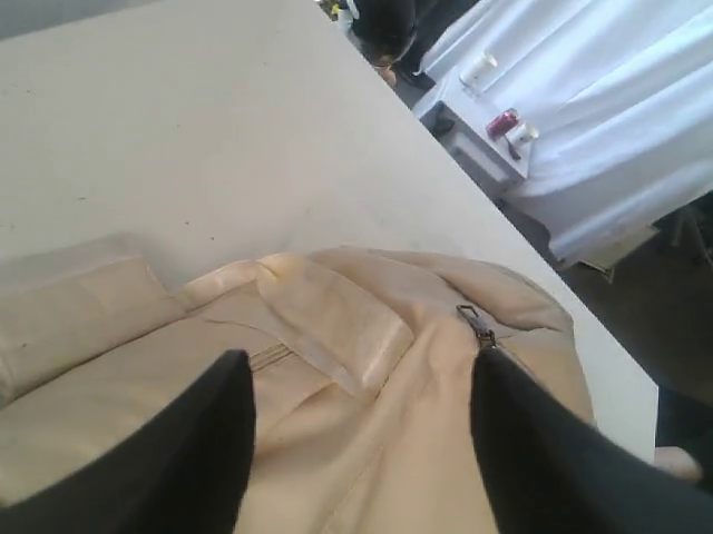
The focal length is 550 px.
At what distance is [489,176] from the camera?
6.465 feet

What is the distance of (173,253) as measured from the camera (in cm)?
39.4

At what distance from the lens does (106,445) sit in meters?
0.259

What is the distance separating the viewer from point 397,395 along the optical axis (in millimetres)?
311

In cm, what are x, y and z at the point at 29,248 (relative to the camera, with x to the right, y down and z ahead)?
(-20.0, 0.4, 34.1)

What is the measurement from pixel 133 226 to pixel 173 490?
0.345m

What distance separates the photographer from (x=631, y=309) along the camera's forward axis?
2535 mm

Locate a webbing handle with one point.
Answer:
[335, 335]

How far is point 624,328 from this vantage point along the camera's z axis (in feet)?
7.936

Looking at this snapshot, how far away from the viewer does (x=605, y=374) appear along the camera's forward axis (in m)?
0.680

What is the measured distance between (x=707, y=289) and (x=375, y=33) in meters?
2.769

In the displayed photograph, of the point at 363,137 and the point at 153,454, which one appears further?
the point at 363,137

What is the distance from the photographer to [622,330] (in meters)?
2.395

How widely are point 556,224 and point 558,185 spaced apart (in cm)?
20.0

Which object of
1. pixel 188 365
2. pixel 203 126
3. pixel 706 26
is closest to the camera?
pixel 188 365

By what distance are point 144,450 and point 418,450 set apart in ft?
0.817

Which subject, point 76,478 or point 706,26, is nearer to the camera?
point 76,478

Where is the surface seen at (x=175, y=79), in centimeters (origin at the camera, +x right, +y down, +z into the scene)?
(-15.5, -14.1, 47.7)
